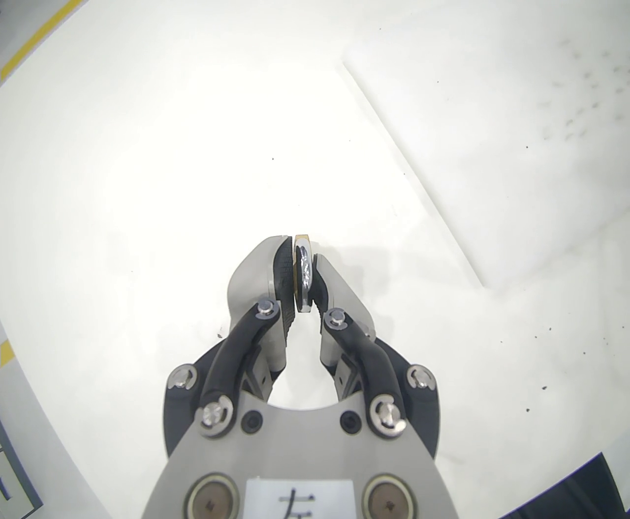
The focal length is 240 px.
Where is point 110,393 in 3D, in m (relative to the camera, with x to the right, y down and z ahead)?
(-0.170, 0.116, 0.192)

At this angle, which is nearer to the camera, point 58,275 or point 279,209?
point 279,209

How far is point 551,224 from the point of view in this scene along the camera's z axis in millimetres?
154

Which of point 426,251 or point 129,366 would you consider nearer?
point 426,251

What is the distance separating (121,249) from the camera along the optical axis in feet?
0.615

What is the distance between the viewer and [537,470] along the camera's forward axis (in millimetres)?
161

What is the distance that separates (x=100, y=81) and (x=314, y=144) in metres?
0.200

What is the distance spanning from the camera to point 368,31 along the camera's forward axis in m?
0.165

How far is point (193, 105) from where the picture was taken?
180 mm

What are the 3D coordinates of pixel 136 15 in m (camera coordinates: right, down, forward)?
(-0.151, -0.216, 0.184)

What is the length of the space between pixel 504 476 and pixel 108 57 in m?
0.481

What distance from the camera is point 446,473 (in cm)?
16.7

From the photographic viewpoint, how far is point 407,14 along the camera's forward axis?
16.2cm

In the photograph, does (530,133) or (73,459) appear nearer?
(530,133)

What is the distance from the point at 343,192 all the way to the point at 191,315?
15.0cm

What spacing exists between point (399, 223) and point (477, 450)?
7.13 inches

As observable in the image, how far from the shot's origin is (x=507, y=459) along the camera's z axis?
0.534ft

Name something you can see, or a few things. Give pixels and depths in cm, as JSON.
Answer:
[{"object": "lock", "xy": [302, 280], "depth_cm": 9.7}]
